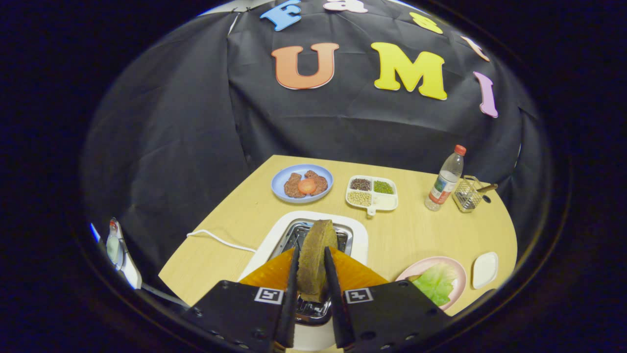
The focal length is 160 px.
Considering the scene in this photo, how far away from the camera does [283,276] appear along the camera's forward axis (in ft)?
0.28

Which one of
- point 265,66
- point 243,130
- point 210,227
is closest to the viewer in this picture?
point 210,227

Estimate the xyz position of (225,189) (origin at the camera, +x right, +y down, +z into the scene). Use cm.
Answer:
(-52.1, 6.0, 77.5)

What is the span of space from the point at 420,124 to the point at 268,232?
29.77 inches

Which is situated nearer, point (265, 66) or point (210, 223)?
point (210, 223)

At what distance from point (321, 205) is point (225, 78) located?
2.780 feet

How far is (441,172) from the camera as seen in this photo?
13.34 inches

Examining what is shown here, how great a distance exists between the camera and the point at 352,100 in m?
0.59

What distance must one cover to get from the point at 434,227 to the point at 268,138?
836 mm

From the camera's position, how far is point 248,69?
53.8cm

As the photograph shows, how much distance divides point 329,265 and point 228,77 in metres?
0.95

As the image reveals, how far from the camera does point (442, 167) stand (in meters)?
0.33

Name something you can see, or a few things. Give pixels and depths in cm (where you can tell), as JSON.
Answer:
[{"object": "pink plate", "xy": [416, 268], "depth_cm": 22.4}, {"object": "light wooden table", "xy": [416, 230], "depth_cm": 33.5}, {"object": "bottle", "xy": [446, 181], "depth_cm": 32.4}, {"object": "divided dish", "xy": [389, 202], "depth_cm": 42.4}, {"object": "leafy greens", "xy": [435, 283]}, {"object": "wire basket", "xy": [468, 193]}]

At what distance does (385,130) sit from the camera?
627 mm

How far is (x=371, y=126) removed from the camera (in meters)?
0.63

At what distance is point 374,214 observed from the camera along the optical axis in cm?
38.6

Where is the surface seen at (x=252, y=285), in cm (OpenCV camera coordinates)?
(-4.1, 7.5, 6.9)

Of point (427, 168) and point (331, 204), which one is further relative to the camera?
point (427, 168)
